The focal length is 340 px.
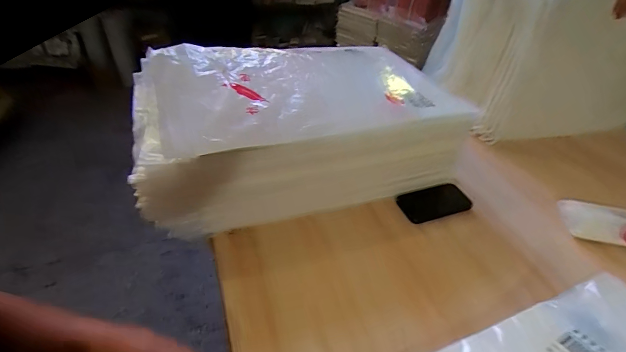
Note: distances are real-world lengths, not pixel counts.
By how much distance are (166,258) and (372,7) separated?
5.552 feet

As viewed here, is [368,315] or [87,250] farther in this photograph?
[87,250]

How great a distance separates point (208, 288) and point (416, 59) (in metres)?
1.697

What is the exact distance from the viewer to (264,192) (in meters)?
0.593

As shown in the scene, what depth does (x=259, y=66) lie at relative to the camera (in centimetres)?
61.6

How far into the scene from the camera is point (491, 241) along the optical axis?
641 mm

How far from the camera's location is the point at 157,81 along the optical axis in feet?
1.782

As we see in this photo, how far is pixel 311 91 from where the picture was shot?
23.60 inches

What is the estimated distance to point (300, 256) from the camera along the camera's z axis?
1.901ft

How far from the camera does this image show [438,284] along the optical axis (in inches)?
22.40

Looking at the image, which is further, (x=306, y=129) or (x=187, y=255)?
(x=187, y=255)

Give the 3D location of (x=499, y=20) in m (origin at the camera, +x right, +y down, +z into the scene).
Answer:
(0.424, -0.354, 0.780)

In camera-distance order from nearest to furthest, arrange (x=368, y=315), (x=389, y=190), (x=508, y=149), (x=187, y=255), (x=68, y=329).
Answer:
(x=68, y=329), (x=368, y=315), (x=389, y=190), (x=508, y=149), (x=187, y=255)

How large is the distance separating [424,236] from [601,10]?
61.8cm

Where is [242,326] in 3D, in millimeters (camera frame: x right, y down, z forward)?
(-101, 215, 490)

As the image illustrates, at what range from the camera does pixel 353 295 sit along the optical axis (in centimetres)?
53.3

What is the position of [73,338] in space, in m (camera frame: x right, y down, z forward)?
(-0.261, 0.177, 0.373)

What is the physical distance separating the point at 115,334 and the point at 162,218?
199mm

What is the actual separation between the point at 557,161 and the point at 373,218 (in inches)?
19.83

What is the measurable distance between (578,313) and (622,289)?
15.1cm

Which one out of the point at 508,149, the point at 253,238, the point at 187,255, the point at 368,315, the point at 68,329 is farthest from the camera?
the point at 187,255

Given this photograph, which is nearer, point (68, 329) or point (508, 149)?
point (68, 329)

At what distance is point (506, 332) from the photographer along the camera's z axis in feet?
1.576
